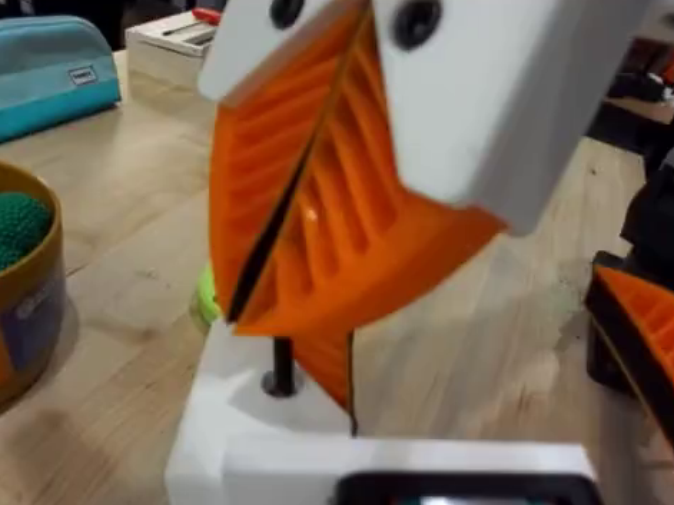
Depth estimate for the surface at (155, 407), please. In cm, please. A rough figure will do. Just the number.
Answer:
31
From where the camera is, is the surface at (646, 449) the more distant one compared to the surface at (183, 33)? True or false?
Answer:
False
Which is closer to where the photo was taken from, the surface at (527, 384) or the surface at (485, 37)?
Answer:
surface at (485, 37)
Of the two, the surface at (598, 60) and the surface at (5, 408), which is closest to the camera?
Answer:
surface at (598, 60)
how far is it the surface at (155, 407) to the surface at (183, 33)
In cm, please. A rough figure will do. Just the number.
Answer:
57
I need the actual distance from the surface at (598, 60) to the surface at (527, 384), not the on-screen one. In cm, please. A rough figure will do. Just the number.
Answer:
31
